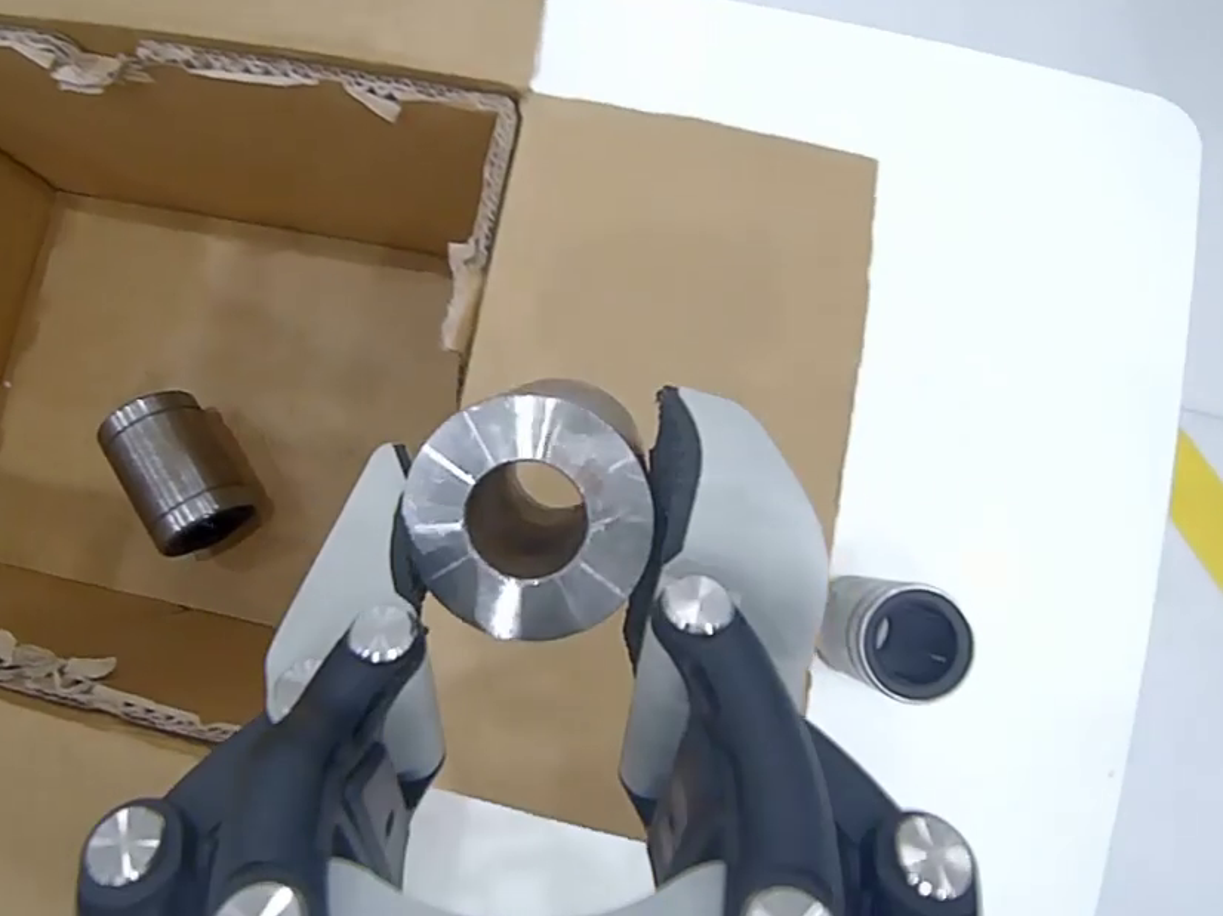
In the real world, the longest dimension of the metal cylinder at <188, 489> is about 8.3 cm.
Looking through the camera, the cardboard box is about 25.9 cm away.
